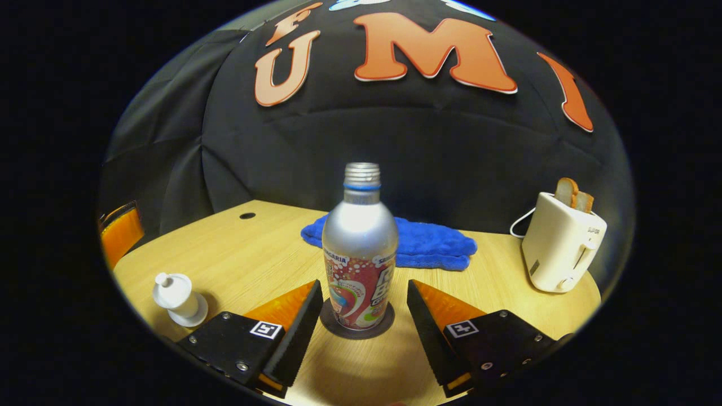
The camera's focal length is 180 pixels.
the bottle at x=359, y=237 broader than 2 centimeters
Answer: yes
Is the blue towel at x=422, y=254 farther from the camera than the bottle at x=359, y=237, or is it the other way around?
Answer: blue towel
